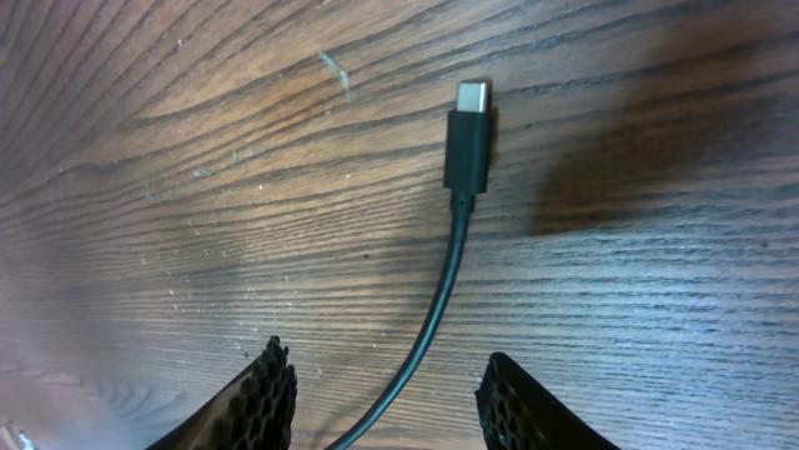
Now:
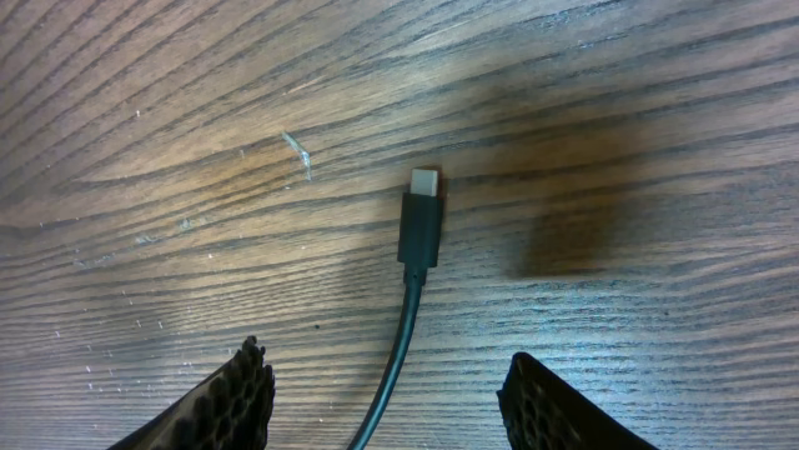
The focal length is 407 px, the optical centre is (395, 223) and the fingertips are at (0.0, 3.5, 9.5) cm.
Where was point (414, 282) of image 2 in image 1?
[461, 210]
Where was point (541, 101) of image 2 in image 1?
out of view
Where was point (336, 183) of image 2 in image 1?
[377, 104]
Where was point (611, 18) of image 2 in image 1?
out of view
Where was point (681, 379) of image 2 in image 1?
[775, 320]
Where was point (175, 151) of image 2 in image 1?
[217, 81]
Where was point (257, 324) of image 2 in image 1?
[309, 253]
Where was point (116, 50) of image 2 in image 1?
out of view
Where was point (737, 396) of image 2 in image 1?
out of view
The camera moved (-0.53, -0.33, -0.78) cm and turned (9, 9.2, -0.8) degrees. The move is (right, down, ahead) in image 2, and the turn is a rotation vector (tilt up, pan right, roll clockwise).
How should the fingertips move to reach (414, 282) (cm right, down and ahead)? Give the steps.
In image 1: (461, 210)
Lens distortion: small
Without the rotation = (461, 210) rotated by (-9, -9.2, 0.8) degrees = (395, 275)
Parallax in x = 395 - 414 = -19 px
Pixels from centre = 395 - 395 = 0 px
Depth = (focal length × move right - pixels from centre × move ahead) / parallax = (407 × (-0.53) - 0 × (-0.78)) / (-19) = (-215.71 - 0) / (-19) = -215.71 / (-19) = 11.4 cm
Right of the camera = (x - centre x) × depth / focal length = (414 - 395) × 11.4 / 407 = 0.5 cm
Down from the camera = (y - centre y) × depth / focal length = (282 - 223) × 11.4 / 407 = 1.7 cm
Offset = (right, down, depth) - fingertips = (0.5, 1.7, 11.4) - (0.0, 3.5, 9.5) = (0.5, -1.8, 1.9) cm
Is that point where the fingertips would close? no
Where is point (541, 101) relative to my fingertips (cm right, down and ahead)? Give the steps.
In image 1: out of view, so can't triangulate
Estimated depth ≈ 10.1 cm
Right of the camera = (x - centre x) × depth / focal length = (541 - 395) × 10.1 / 407 = 3.6 cm
Down from the camera = (y - centre y) × depth / focal length = (101 - 223) × 10.1 / 407 = -3.0 cm
Offset = (right, down, depth) - fingertips = (3.6, -3.0, 10.1) - (0.0, 3.5, 9.5) = (3.6, -6.5, 0.6) cm
Is that point where the fingertips would close? no
